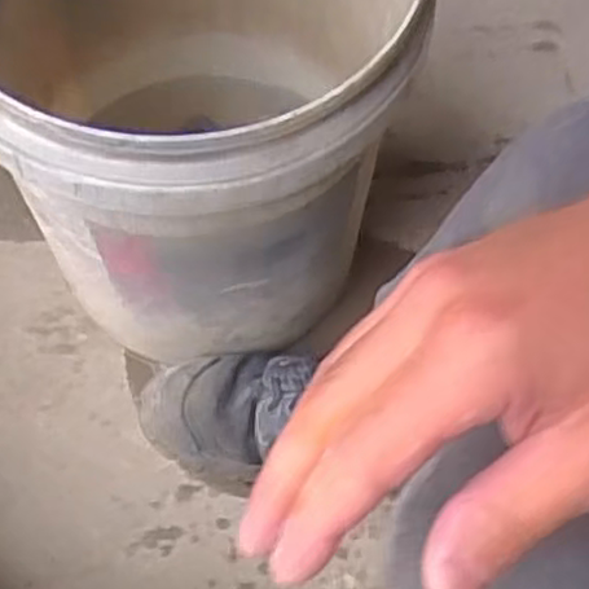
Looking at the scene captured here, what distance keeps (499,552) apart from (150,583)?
538 mm

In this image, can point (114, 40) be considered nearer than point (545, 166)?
No

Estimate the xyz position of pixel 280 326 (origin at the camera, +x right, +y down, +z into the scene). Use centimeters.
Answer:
(-1.2, 2.7, 73.8)

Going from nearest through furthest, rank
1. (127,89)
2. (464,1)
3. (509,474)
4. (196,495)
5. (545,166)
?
1. (509,474)
2. (545,166)
3. (196,495)
4. (127,89)
5. (464,1)

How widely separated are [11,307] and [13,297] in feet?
0.035

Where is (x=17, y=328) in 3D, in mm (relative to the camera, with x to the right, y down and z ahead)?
(-250, 30, 800)

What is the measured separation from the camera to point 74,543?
721mm

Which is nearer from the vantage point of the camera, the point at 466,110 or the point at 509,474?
the point at 509,474

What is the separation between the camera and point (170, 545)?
714 mm

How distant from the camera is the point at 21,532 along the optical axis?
28.54 inches

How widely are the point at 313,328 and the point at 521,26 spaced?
0.421 metres

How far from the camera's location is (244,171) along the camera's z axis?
0.478 m

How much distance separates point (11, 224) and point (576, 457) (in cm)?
74.1

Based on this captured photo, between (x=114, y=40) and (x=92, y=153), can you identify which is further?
(x=114, y=40)

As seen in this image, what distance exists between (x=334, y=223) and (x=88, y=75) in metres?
0.295

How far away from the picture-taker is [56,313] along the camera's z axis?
2.643 feet

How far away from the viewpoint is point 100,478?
0.744 m

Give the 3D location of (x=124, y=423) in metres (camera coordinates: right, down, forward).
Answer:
(-0.145, 0.111, 0.758)

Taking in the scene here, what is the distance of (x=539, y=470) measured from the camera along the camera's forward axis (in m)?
0.218

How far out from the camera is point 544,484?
0.712 feet

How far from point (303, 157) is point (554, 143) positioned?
6.61 inches

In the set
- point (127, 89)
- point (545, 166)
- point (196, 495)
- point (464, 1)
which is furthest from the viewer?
point (464, 1)

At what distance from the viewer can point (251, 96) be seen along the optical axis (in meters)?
0.829
